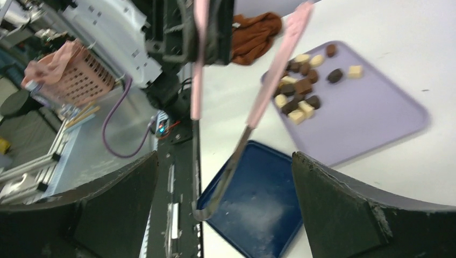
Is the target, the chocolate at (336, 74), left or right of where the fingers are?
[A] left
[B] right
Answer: B
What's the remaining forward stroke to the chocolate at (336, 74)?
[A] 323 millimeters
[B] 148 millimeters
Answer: A
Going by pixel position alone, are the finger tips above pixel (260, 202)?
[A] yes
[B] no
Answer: A
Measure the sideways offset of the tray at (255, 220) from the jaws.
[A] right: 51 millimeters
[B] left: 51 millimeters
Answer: A
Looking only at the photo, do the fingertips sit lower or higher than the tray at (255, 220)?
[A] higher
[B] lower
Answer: A
